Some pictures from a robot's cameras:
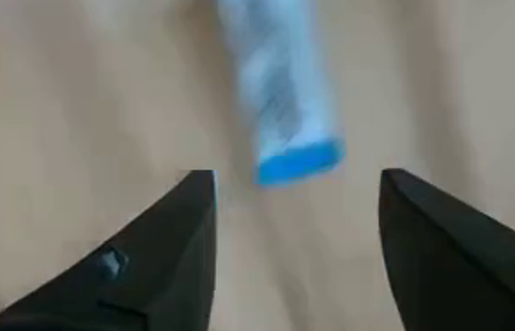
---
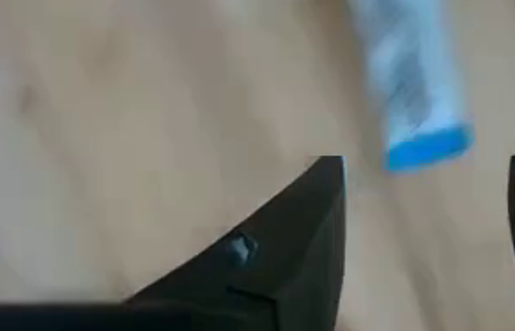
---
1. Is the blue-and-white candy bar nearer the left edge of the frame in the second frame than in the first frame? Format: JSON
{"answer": "no"}
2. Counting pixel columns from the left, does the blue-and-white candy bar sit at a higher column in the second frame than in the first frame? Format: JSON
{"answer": "yes"}
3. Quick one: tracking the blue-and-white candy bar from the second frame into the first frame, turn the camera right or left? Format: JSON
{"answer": "left"}
